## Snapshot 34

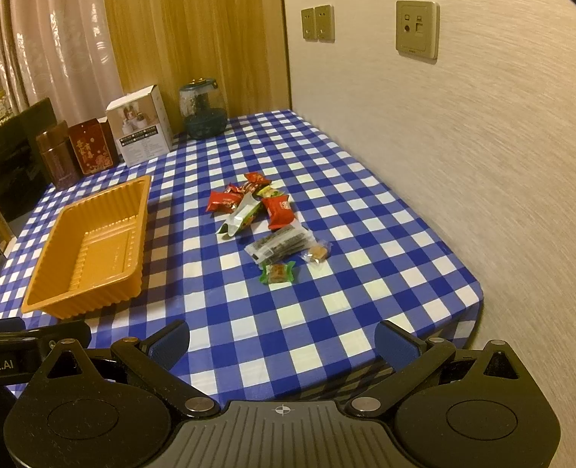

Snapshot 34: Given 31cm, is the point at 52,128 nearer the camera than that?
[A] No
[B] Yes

A

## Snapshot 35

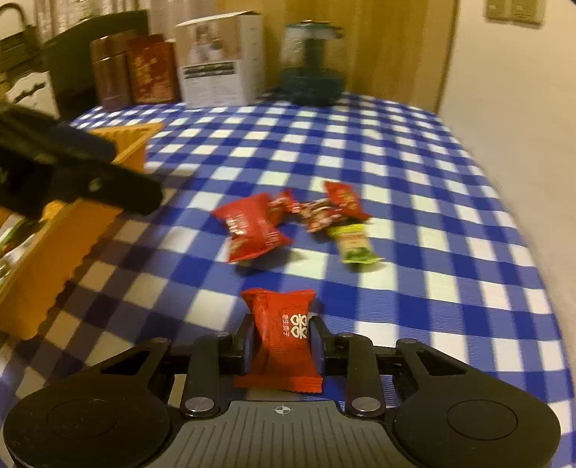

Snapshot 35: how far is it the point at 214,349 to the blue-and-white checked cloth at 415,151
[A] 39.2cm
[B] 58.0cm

A

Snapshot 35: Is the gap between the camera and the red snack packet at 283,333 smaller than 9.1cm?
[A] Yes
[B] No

B

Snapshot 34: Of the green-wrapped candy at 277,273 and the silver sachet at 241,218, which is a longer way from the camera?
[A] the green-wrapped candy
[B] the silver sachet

B

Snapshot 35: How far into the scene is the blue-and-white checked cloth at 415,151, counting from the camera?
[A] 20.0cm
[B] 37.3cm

B

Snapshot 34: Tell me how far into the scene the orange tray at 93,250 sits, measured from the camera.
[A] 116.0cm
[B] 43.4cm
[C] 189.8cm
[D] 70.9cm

B

